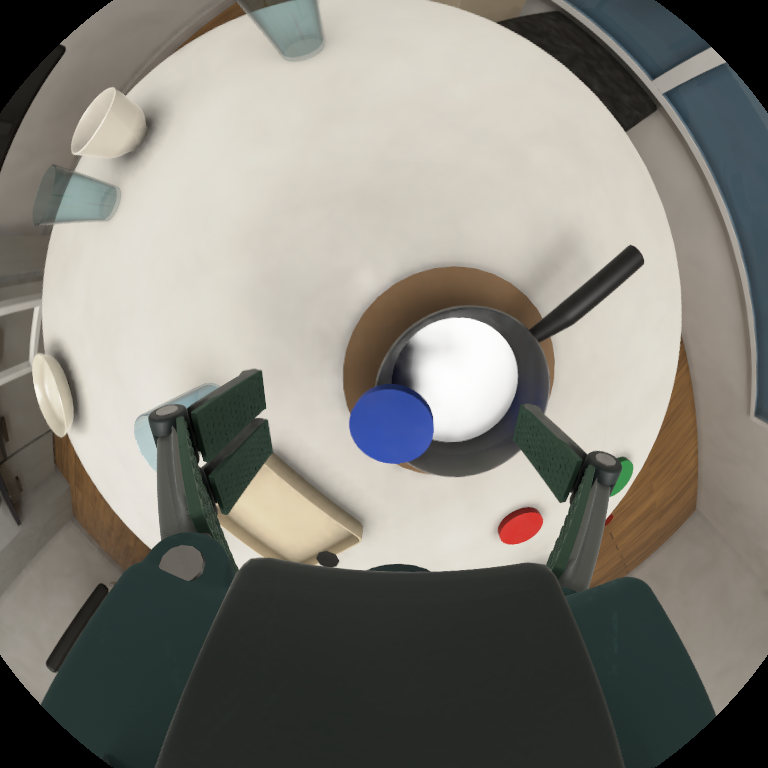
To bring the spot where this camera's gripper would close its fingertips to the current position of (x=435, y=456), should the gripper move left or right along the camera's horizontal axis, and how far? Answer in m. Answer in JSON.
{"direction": "right", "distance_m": 0.047}

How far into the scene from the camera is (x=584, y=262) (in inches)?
9.40

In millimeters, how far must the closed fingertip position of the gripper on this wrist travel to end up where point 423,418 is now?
53

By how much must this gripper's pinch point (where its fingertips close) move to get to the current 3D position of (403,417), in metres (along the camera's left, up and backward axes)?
(-0.010, -0.004, -0.049)

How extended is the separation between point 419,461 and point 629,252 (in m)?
0.275

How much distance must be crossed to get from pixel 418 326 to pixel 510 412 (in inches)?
5.57

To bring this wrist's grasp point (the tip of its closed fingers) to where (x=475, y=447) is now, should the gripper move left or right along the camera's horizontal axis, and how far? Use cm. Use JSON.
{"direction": "right", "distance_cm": 9.1}

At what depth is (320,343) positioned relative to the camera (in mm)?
280

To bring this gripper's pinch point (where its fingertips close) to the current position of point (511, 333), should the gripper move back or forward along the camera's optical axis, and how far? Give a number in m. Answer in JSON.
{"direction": "forward", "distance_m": 0.063}

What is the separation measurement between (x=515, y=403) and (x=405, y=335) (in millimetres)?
145

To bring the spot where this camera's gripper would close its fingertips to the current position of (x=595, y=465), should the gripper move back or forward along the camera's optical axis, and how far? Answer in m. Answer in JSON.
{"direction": "back", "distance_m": 0.077}

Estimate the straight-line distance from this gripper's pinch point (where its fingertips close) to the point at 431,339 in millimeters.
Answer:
116

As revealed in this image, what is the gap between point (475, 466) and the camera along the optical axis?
10.32 inches

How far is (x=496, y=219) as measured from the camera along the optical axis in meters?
0.233

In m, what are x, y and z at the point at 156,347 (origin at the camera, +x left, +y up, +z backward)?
(0.299, 0.048, -0.287)

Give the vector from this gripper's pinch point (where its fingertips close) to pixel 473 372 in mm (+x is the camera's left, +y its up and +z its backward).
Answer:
(-84, 34, -97)

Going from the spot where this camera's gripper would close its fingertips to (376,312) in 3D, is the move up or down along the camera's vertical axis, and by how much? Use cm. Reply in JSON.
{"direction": "up", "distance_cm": 9.0}

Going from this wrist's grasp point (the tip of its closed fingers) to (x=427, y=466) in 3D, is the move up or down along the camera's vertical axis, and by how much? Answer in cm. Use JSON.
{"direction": "down", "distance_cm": 5.6}

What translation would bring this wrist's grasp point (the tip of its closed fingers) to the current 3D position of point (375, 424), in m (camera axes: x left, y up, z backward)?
(0.012, -0.011, -0.055)

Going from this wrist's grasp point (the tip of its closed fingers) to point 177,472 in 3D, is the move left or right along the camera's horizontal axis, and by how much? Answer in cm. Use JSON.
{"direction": "left", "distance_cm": 6.5}
